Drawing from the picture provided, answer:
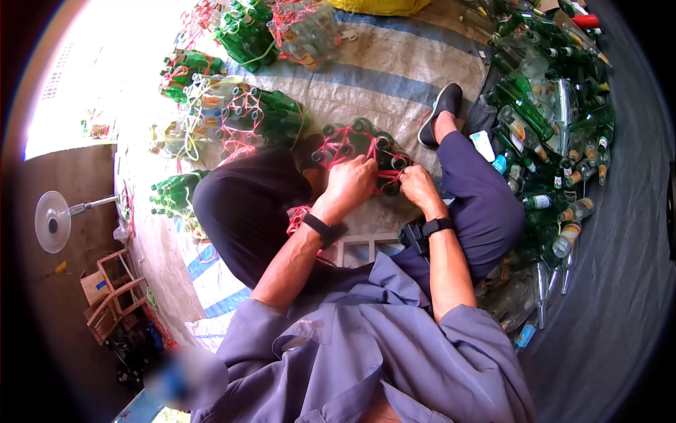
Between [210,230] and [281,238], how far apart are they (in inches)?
5.79

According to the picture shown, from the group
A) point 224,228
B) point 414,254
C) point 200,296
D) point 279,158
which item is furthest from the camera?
point 200,296

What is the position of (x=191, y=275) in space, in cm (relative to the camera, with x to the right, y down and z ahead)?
(-97.5, 38.4, 100.3)

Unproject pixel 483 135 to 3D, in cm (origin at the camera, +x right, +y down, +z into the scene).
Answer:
(46.8, -27.2, 64.0)

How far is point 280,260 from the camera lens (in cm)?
35.2

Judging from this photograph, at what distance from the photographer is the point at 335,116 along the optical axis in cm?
71.1

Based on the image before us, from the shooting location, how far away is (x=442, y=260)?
1.146 ft

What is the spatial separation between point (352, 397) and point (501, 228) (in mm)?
346

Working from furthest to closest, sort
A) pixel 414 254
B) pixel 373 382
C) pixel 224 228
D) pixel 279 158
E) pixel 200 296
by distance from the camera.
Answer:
pixel 200 296, pixel 279 158, pixel 414 254, pixel 224 228, pixel 373 382

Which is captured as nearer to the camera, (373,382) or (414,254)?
(373,382)

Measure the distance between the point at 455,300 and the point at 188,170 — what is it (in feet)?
3.882

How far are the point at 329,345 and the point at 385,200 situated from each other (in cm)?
56.3

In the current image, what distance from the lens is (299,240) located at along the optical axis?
370mm

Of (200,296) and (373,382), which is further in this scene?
(200,296)

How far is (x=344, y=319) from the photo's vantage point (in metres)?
0.315

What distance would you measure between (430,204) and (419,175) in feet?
0.228

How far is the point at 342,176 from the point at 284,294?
0.243 meters

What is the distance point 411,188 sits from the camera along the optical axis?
0.419m

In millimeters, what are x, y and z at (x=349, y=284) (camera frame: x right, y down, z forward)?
(-6, 142, 408)

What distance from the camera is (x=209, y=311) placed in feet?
3.410

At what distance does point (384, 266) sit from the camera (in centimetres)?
39.5

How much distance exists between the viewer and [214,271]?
3.138 feet

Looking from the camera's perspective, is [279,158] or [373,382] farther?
[279,158]
